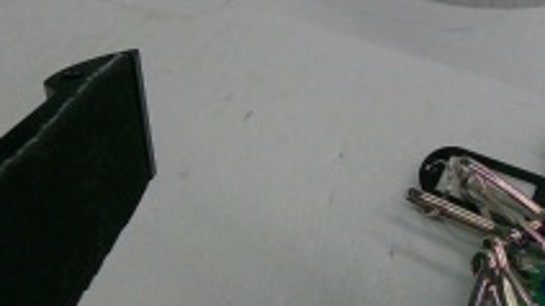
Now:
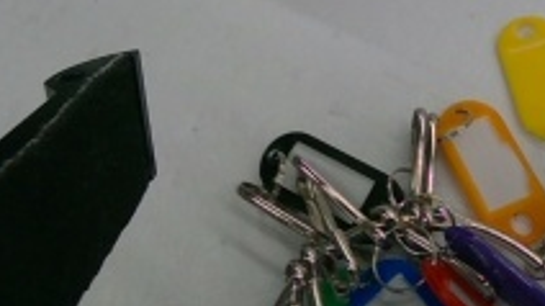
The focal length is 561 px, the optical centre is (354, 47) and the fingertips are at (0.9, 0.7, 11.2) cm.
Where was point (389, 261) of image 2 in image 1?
out of view
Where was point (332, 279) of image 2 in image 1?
[523, 266]
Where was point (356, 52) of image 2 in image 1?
[483, 86]
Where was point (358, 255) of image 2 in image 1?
out of view
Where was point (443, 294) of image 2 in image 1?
out of view
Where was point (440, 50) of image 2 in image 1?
out of view
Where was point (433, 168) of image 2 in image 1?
out of view
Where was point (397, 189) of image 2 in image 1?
out of view
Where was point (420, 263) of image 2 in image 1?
out of view
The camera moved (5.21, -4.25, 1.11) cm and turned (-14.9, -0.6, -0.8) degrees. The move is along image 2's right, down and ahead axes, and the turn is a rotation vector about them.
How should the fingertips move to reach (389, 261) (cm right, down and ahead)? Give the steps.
Same point in image 1: out of view, so can't triangulate
Depth ≈ 14.8 cm
Right of the camera = (x - centre x) × depth / focal length = (389 - 354) × 14.8 / 561 = 0.9 cm
Down from the camera = (y - centre y) × depth / focal length = (261 - 47) × 14.8 / 561 = 5.6 cm
From the fingertips = (right, down, depth) - fingertips = (0.9, 5.6, 14.8) - (0.9, 0.7, 11.2) = (0.0, 4.9, 3.6) cm
Between the fingers? no
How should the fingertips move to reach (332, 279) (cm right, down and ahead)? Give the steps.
Same point in image 1: (523, 266)
Lens distortion: small
Without the rotation = (523, 266) rotated by (14.9, 0.6, 0.8) degrees = (517, 113)
Parallax in x = 517 - 332 = 185 px
Pixels from centre = 517 - 354 = 163 px
Depth = (focal length × move right - pixels from centre × move ahead) / parallax = (561 × 5.21 - 163 × 1.11) / 185 = (2922.81 - 180.93) / 185 = 2741.88 / 185 = 14.8 cm
Right of the camera = (x - centre x) × depth / focal length = (332 - 354) × 14.8 / 561 = -0.6 cm
Down from the camera = (y - centre y) × depth / focal length = (279 - 47) × 14.8 / 561 = 6.1 cm
From the fingertips = (right, down, depth) - fingertips = (-0.6, 6.1, 14.8) - (0.9, 0.7, 11.2) = (-1.5, 5.4, 3.6) cm
Between the fingers? no
